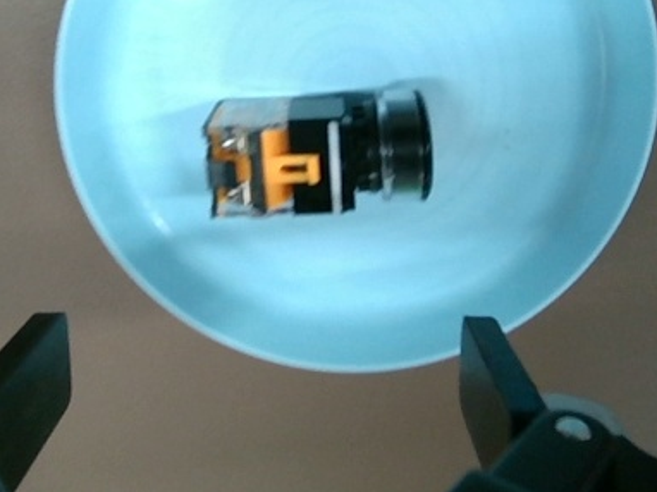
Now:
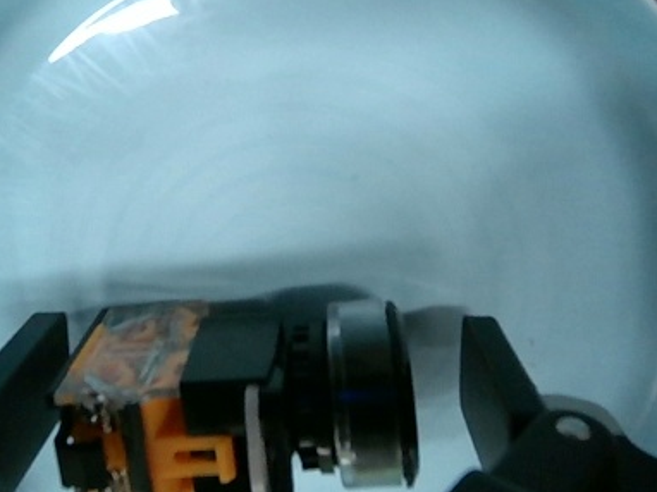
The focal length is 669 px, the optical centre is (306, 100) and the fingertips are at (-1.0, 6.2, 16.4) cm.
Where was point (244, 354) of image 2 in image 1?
[326, 106]
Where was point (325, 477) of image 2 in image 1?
[373, 195]
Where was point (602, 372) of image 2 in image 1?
[552, 152]
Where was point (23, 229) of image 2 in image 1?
[167, 42]
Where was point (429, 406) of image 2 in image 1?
[439, 161]
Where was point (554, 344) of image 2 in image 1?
[521, 134]
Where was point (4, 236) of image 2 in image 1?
[154, 47]
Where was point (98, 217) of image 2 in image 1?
[218, 36]
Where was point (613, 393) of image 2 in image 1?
[558, 165]
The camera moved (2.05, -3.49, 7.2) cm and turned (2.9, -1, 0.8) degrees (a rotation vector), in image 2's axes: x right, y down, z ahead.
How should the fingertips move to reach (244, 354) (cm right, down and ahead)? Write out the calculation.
In image 1: (326, 106)
Lens distortion: small
With the camera's turn undone = (326, 106) rotated by (-2.9, 1, -0.8) degrees = (338, 140)
Parallax in y = 140 − 354 = -214 px
Pixels from centre = 140 − 100 = 40 px
Depth = (focal length × move down − pixels from centre × move ahead) / parallax = (669 × (-3.49) − 40 × 7.2) / (-214) = (-2334.81 − 288) / (-214) = -2622.81 / (-214) = 12.3 cm
Right of the camera = (x − centre x) × depth / focal length = (244 − 306) × 12.3 / 669 = -1.1 cm
Down from the camera = (y − centre y) × depth / focal length = (354 − 100) × 12.3 / 669 = 4.7 cm
From the fingertips = (right, down, depth) − fingertips = (-1.1, 4.7, 12.3) − (-1.0, 6.2, 16.4) = (-0.1, -1.5, -4.1) cm
Between the fingers? no
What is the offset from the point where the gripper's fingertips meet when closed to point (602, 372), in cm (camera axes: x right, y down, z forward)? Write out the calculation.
In image 1: (552, 152)
Lens distortion: small
With the camera's turn undone = (552, 152) rotated by (-2.9, 1, -0.8) degrees = (568, 183)
Parallax in y = 183 − 372 = -189 px
Pixels from centre = 183 − 100 = 83 px
Depth = (focal length × move down − pixels from centre × move ahead) / parallax = (669 × (-3.49) − 83 × 7.2) / (-189) = (-2334.81 − 597.6) / (-189) = -2932.41 / (-189) = 15.5 cm
Right of the camera = (x − centre x) × depth / focal length = (602 − 306) × 15.5 / 669 = 6.9 cm
Down from the camera = (y − centre y) × depth / focal length = (372 − 100) × 15.5 / 669 = 6.3 cm
From the fingertips = (right, down, depth) − fingertips = (6.9, 6.3, 15.5) − (-1.0, 6.2, 16.4) = (7.9, 0.1, -0.9) cm
Between the fingers? no
